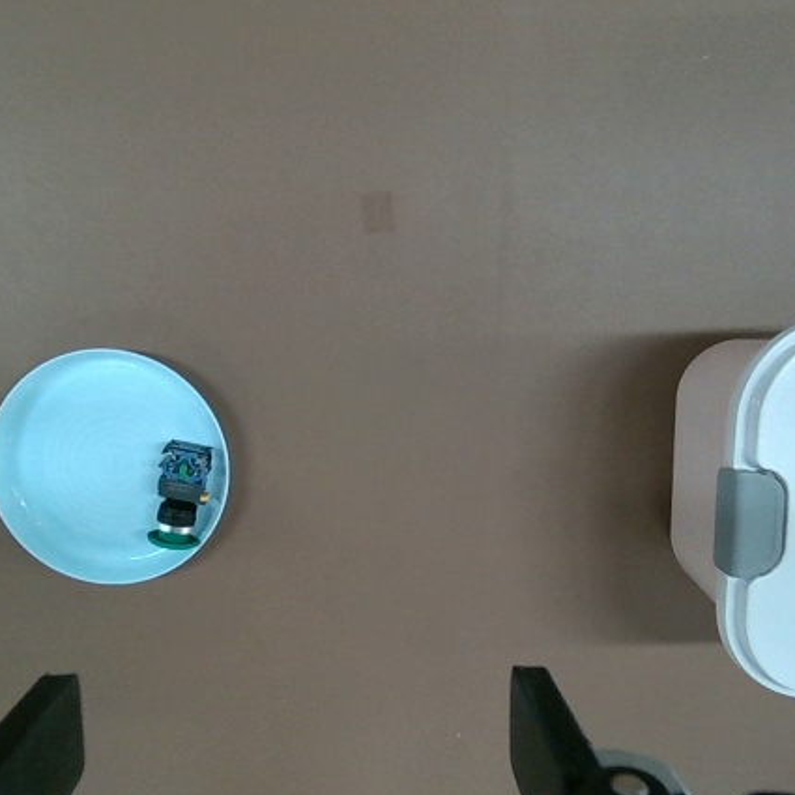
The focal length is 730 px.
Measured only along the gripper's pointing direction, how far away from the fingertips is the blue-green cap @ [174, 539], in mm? Approx. 380 millimeters.
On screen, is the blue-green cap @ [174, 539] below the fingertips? No.
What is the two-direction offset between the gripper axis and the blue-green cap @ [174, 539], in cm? It's 12.0 centimeters to the left and 7.1 centimeters down.
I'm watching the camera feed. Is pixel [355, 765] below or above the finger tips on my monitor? Pixel [355, 765] appears below the finger tips in the camera image.
